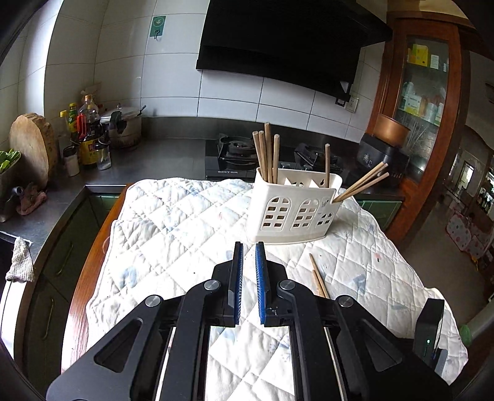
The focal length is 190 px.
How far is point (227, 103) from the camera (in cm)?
91.8
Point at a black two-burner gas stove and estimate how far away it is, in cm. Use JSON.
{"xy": [230, 156], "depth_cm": 76.4}
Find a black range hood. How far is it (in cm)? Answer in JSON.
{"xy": [307, 43], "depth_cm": 69.7}
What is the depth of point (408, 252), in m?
1.08
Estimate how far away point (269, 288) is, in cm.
7.5
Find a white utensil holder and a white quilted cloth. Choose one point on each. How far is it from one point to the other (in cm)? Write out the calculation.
White utensil holder: at (292, 210), depth ≈ 34.0 cm
White quilted cloth: at (175, 227), depth ≈ 37.8 cm
Gap in the image plane ≈ 23.6 cm
Depth gap = 37.8 - 34.0 = 3.8 cm
Distance = √(gap in the image plane² + depth gap²) = √(23.6² + 3.8²) = 23.9 cm
